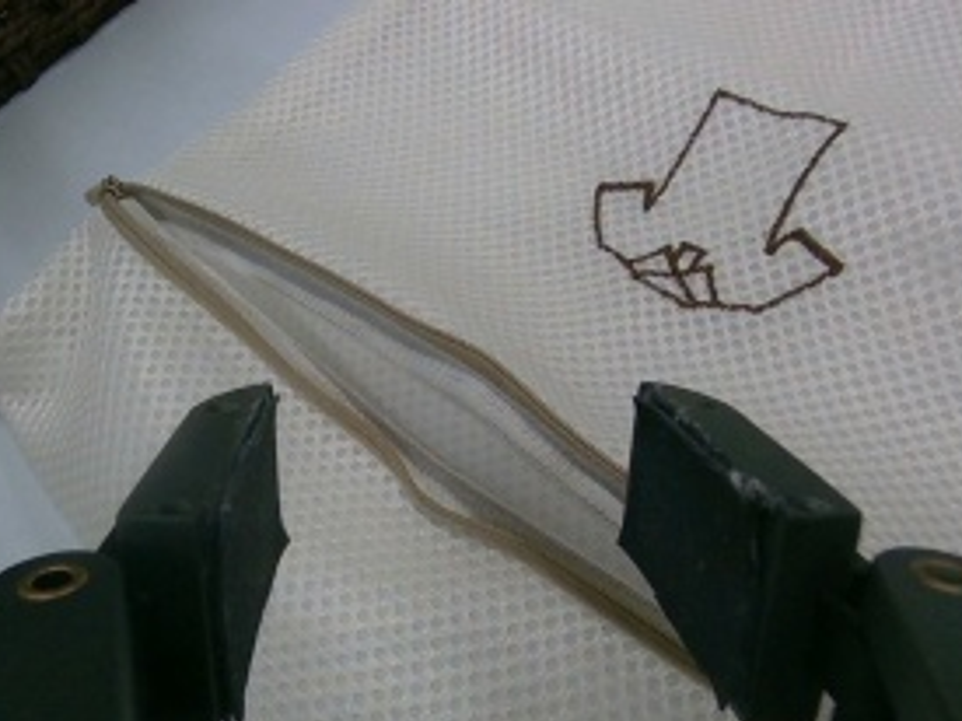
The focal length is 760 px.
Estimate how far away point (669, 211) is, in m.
0.195
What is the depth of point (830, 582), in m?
0.073
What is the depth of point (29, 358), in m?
0.205
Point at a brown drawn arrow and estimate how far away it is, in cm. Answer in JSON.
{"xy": [718, 208], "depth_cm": 19.1}
